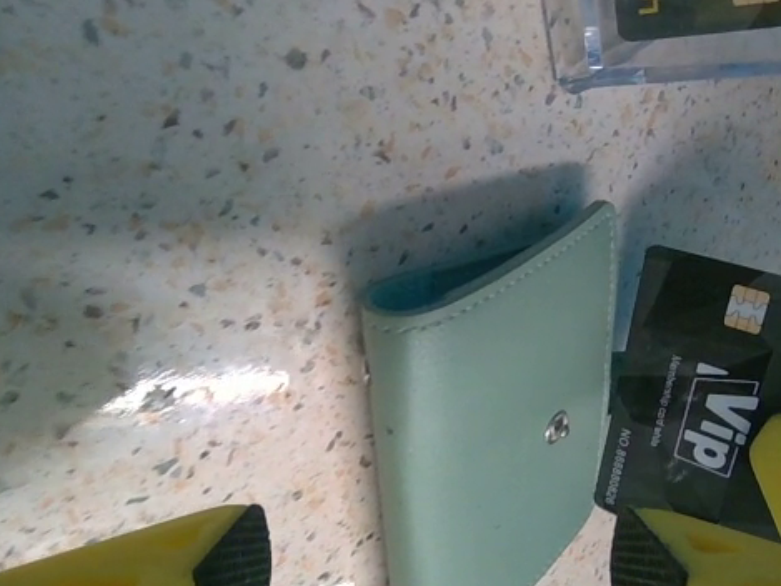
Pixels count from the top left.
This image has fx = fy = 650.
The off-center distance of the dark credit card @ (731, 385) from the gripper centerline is 74 millimetres to the right.
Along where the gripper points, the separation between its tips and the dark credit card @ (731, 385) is 70 millimetres.
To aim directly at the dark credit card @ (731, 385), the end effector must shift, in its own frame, down.
